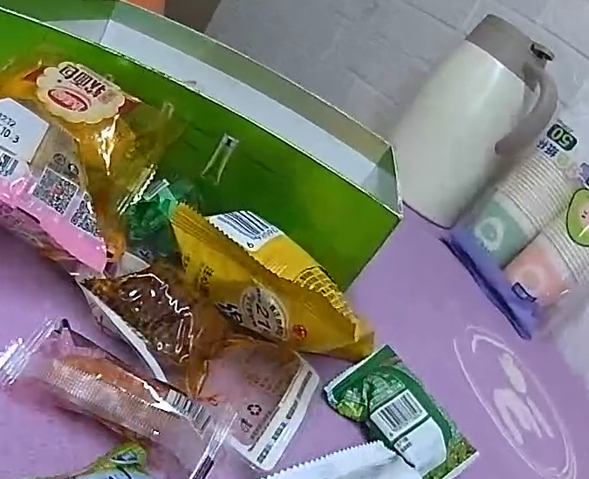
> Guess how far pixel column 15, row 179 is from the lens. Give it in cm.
16.5 cm
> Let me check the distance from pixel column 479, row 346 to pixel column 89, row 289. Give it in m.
0.329 m
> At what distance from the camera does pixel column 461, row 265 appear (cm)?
56.9 cm
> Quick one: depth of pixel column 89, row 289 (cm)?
18.4 cm
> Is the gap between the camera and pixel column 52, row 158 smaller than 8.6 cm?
no
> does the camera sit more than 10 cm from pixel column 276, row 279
yes
